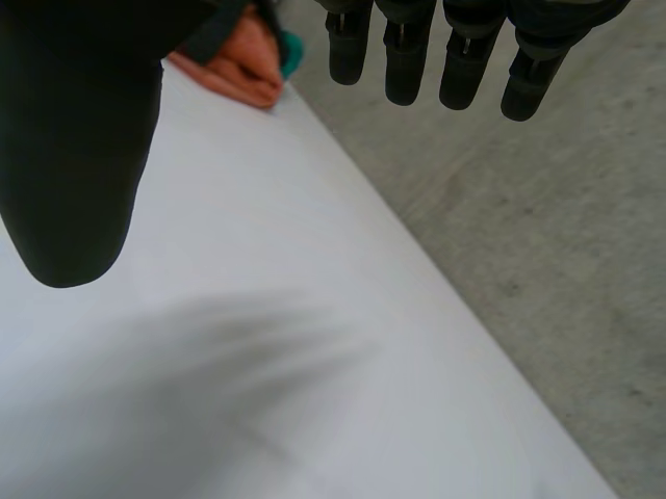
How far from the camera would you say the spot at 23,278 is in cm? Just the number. 21.0
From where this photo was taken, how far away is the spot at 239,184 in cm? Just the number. 42.1
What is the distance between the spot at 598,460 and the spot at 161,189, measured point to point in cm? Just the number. 65.9
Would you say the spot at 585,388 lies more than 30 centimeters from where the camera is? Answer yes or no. Yes
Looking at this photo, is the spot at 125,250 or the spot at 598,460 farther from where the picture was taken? spot at 598,460
